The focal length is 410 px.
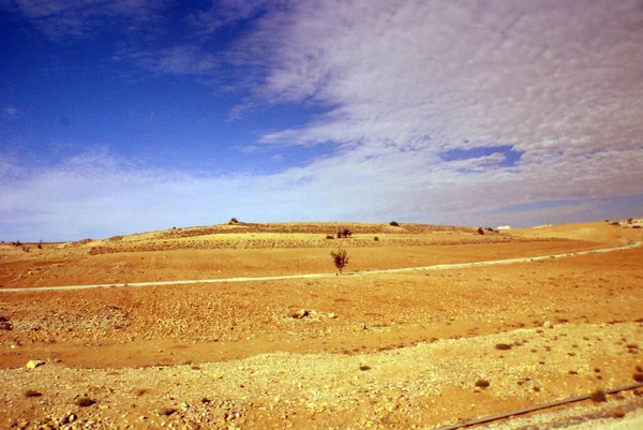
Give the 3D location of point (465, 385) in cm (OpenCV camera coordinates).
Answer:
(409, 483, 1170)

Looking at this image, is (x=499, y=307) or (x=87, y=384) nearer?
(x=87, y=384)

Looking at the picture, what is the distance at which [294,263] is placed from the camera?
144 feet

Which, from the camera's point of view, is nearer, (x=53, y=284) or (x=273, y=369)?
(x=273, y=369)

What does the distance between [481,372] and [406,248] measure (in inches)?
1951

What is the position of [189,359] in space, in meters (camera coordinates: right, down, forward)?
(-4.89, 5.35, 15.26)

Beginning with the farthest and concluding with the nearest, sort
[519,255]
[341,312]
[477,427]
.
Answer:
[519,255]
[341,312]
[477,427]

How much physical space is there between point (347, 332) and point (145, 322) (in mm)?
10005

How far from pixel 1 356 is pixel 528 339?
19512mm

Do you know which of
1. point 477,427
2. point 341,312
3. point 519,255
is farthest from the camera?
point 519,255

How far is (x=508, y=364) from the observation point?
13.1m

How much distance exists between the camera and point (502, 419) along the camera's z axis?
32.7ft

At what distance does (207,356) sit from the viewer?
1567 cm

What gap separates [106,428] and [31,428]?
4.83 ft

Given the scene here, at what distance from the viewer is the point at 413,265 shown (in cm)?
4275

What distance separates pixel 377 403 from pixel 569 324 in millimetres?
12424

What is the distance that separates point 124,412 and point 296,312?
41.4 feet

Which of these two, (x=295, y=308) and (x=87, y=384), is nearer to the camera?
(x=87, y=384)

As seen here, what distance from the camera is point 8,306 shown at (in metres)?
22.2

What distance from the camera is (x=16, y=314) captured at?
20.7 m

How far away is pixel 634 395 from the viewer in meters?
11.0

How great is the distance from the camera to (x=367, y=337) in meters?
18.1

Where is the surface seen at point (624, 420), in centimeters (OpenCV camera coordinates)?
(722, 491, 984)
